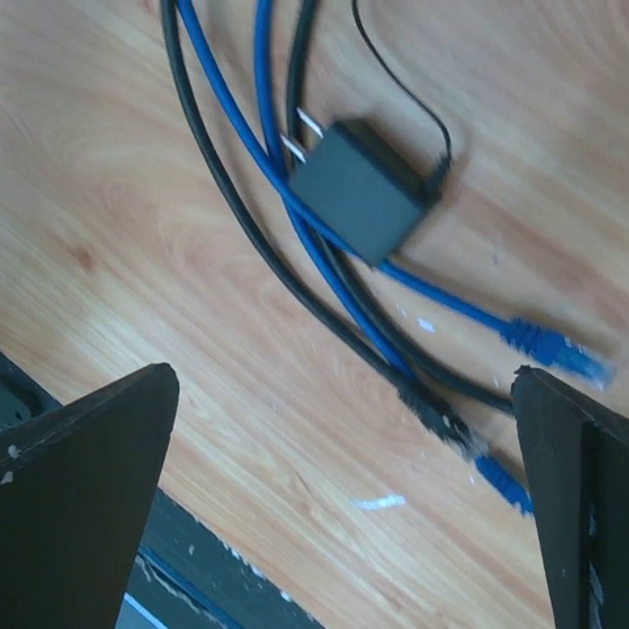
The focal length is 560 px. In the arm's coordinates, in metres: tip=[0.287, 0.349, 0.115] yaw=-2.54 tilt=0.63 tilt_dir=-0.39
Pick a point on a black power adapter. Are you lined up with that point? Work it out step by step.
Black power adapter: pixel (355, 180)
Spot straight below the gripper: (436, 276)
Error right in the picture ≈ -0.025 m
Error up in the picture ≈ 0.043 m
Picture right, in the arm's axes = (cos(yaw), sin(yaw)) = (cos(-2.54), sin(-2.54)) = (-0.824, -0.566)
Picture up, in the arm's axes = (-sin(yaw), cos(yaw)) = (0.566, -0.824)
Move = error right × picture right + error up × picture up = -0.025 × (-0.824, -0.566) + 0.043 × (0.566, -0.824) = (0.045, -0.021) m
Target = tip + move = (0.287, 0.349) + (0.045, -0.021) = (0.332, 0.328) m
Length of the move = √(0.045² + (-0.021)²) = 0.050 m
Lined up (within 0.02 m)? 0.050 ≥ 0.02, so no
